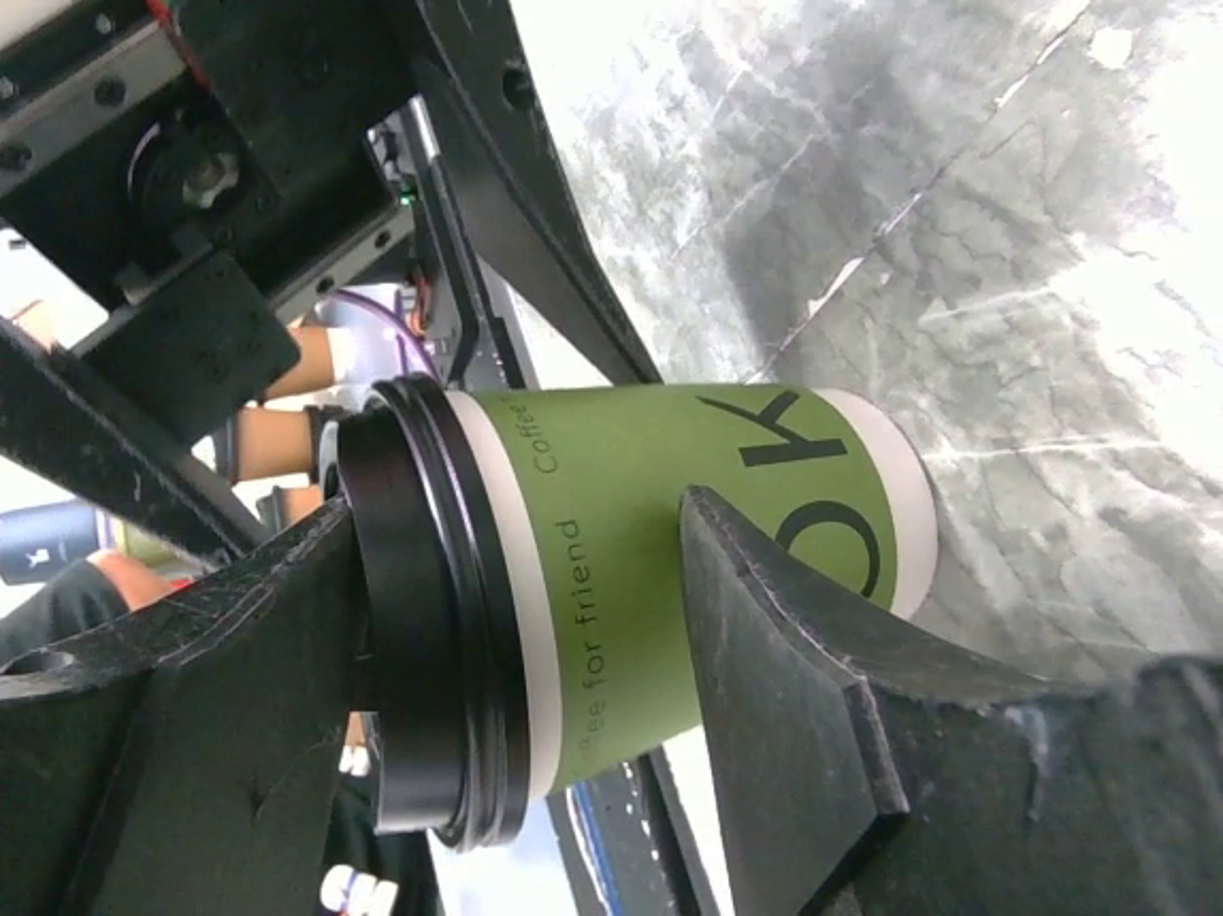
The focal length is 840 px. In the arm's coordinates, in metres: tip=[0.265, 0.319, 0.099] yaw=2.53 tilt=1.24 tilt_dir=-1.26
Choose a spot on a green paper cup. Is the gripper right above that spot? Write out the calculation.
Green paper cup: pixel (514, 516)
Going straight down, the gripper lands at: (776, 464)
Offset right in the image ≈ 0.010 m (as if seen from straight overhead; perspective puts the point's pixel left of the landing spot)
Offset up in the image ≈ 0.002 m
Image right, in the arm's axes = (cos(yaw), sin(yaw)) = (cos(2.53), sin(2.53)) = (-0.819, 0.574)
Image up, in the arm's axes = (-sin(yaw), cos(yaw)) = (-0.574, -0.819)
Move = offset right × image right + offset up × image up = 0.010 × (-0.819, 0.574) + 0.002 × (-0.574, -0.819) = (-0.009, 0.004) m
Target = tip + move = (0.265, 0.319) + (-0.009, 0.004) = (0.256, 0.323) m
Distance to move = √((-0.009)² + 0.004²) = 0.010 m
Lined up (within 0.02 m)? 0.010 < 0.02, so yes
